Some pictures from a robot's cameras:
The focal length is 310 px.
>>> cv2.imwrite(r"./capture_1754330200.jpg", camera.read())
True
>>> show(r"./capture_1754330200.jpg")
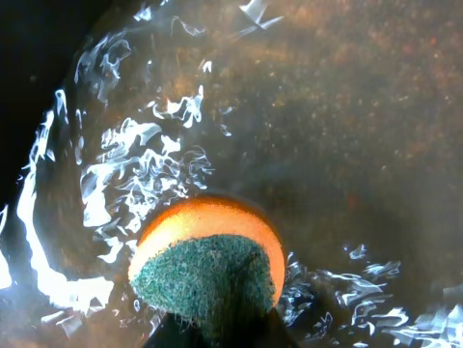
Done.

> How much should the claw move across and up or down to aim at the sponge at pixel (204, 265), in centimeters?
0.4 to the left, 1.6 up
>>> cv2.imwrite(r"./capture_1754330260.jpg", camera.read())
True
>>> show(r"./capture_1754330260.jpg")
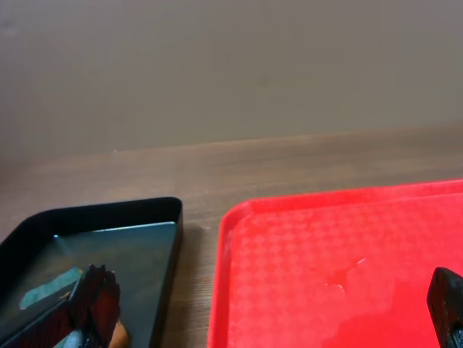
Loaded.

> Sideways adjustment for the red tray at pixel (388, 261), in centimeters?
11.8 to the right
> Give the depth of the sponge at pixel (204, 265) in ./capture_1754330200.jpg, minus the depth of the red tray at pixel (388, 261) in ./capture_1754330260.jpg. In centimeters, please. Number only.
-23.8
